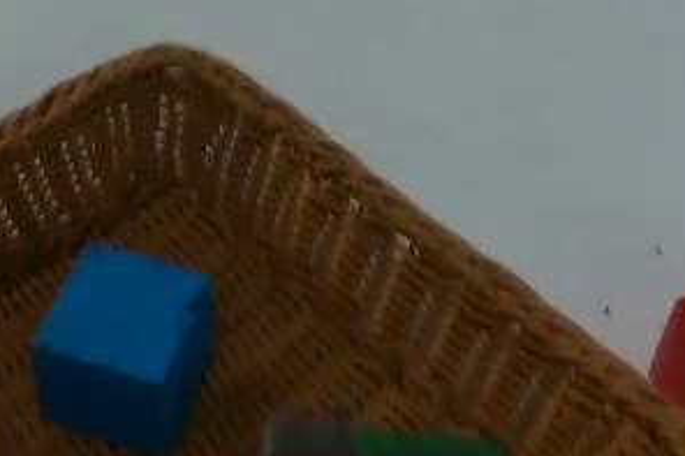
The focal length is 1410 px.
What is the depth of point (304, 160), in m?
0.553
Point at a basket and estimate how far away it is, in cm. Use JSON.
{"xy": [364, 313], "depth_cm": 54.6}
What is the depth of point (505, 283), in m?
0.500
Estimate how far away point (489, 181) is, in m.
0.623
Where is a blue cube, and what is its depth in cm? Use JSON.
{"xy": [121, 352], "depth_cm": 48.6}
